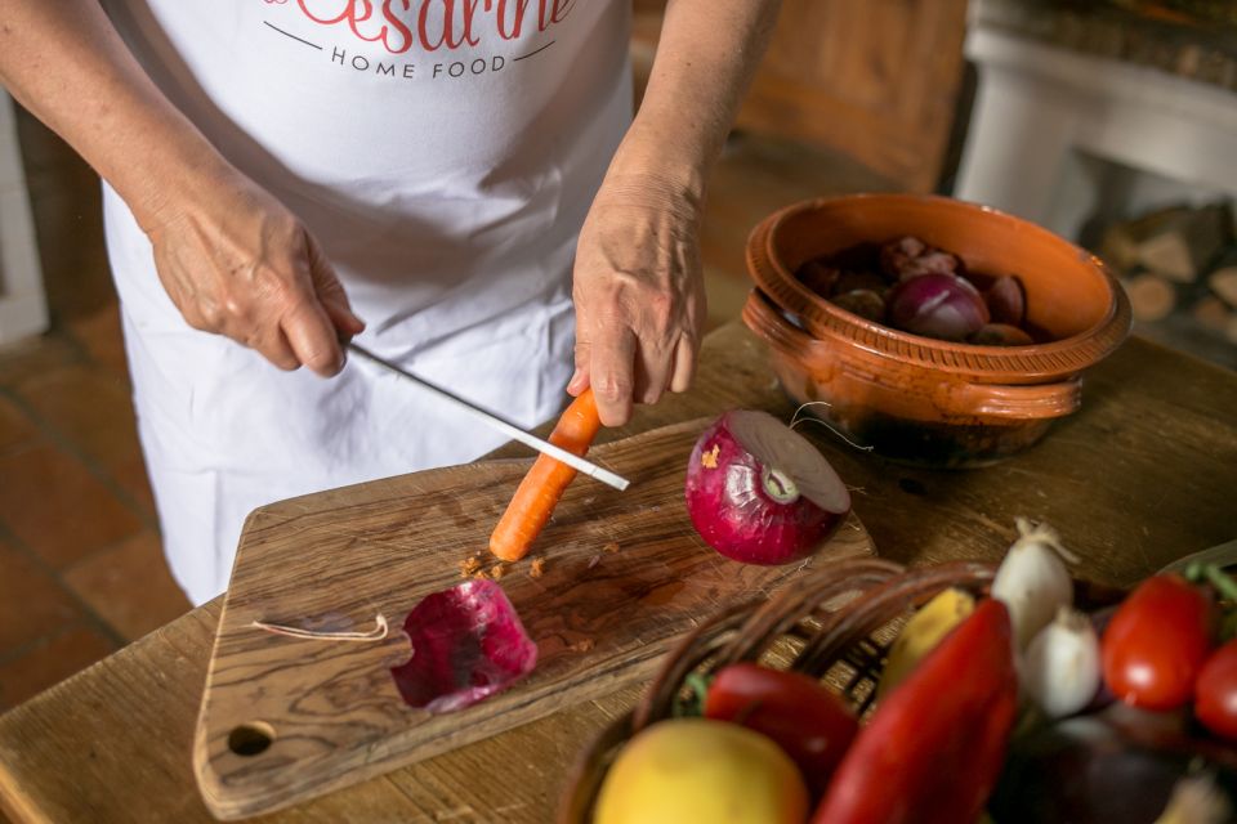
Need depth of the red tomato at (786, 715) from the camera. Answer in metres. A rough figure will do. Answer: ~0.80 metres
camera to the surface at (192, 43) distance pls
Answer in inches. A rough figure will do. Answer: ~45 inches
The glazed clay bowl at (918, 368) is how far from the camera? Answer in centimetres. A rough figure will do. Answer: ~109 centimetres
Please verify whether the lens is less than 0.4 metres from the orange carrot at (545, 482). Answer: no
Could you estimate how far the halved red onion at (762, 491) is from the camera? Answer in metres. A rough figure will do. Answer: ~1.01 metres
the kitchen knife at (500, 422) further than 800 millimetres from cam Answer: yes
